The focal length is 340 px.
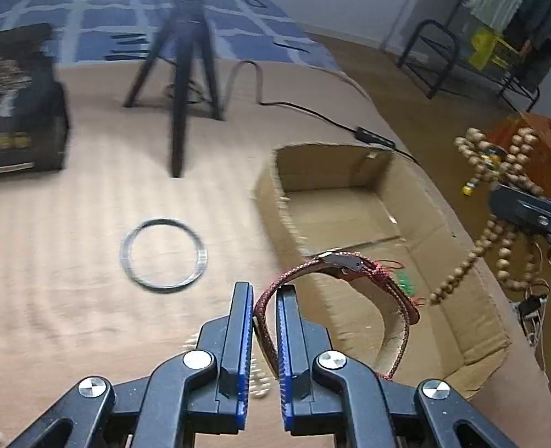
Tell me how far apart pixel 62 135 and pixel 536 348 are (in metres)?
1.245

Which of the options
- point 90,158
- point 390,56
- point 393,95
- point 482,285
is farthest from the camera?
point 390,56

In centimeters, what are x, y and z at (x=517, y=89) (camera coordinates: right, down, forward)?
(202.6, -107.8, 211.4)

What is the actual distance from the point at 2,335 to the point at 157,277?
0.141m

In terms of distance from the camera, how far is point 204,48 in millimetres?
314

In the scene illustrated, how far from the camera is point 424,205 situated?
342 mm

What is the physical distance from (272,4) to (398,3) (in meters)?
1.283

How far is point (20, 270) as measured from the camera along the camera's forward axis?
0.217 metres

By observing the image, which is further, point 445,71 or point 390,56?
point 390,56

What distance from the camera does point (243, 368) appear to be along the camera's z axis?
0.078m

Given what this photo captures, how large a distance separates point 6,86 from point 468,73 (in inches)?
110.00

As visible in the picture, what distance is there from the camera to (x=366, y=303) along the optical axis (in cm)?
30.2

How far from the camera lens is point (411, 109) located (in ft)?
4.754

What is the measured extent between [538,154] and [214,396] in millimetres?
1715

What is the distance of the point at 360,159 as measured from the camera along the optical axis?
1.187 feet

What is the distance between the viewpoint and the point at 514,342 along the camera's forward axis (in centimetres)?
34.5

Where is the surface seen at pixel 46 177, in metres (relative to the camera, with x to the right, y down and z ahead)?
(-0.226, -0.044, 0.276)

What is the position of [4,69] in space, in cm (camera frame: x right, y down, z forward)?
(-22.7, -12.7, 19.3)

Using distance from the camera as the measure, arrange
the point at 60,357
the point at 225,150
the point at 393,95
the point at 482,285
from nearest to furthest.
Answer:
1. the point at 60,357
2. the point at 482,285
3. the point at 225,150
4. the point at 393,95

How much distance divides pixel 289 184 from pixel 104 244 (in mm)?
191

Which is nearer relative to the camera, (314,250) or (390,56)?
(314,250)

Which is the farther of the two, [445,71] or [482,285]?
[445,71]

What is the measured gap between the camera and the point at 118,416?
0.063 m
